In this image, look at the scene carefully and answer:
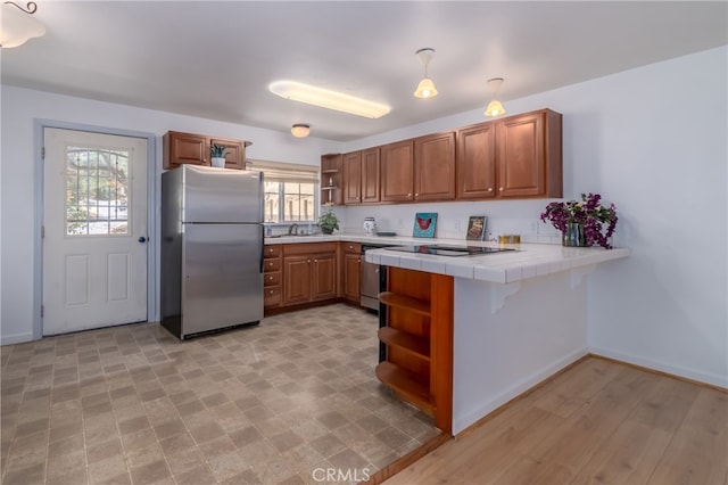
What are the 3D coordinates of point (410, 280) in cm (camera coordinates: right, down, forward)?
(29, 24, 231)

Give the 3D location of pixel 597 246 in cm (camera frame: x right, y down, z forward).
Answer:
(183, 3, 283)

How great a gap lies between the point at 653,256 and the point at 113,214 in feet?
16.3

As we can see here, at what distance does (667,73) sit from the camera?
265 centimetres

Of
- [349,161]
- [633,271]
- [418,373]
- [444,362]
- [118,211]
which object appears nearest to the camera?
[444,362]

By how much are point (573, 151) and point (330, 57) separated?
221cm

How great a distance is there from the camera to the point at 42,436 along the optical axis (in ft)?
6.17

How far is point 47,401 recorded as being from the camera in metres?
2.24

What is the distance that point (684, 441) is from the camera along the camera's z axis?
1.88m

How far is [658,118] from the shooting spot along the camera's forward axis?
2691mm

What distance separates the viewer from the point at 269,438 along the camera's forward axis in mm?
1874

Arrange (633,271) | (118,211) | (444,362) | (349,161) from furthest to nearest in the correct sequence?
1. (349,161)
2. (118,211)
3. (633,271)
4. (444,362)

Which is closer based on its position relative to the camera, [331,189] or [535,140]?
[535,140]

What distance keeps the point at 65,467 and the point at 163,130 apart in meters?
3.41

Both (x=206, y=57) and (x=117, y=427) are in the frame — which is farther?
(x=206, y=57)

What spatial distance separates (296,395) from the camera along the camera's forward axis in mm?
2330

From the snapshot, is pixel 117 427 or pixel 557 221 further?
pixel 557 221

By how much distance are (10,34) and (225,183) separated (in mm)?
1840

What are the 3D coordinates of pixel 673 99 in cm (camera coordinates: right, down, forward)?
(225, -104, 262)

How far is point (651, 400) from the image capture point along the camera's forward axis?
2318 mm

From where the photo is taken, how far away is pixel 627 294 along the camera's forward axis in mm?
2898

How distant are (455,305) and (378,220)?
336 cm

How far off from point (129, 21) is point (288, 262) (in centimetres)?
278
